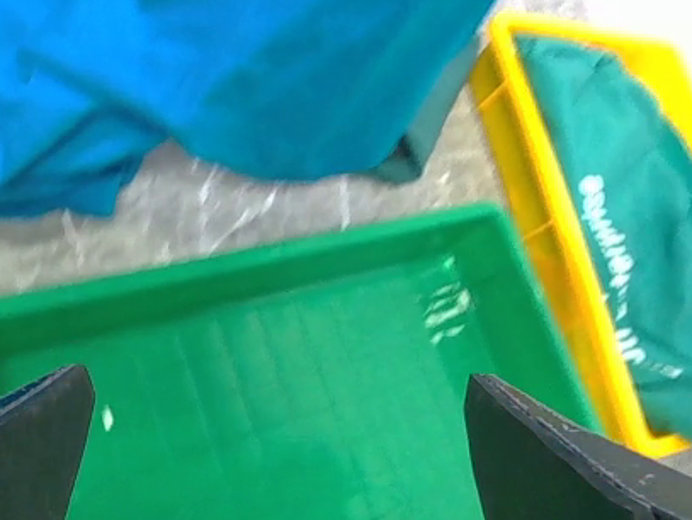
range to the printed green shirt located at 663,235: 591 millimeters
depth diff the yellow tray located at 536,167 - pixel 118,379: 164 millimeters
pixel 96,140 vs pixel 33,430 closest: Pixel 33,430
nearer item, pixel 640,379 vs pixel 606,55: Pixel 640,379
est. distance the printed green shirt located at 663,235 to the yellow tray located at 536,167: 147 millimeters
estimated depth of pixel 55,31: 308 millimeters
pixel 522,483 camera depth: 112 millimeters
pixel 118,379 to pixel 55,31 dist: 186 millimeters
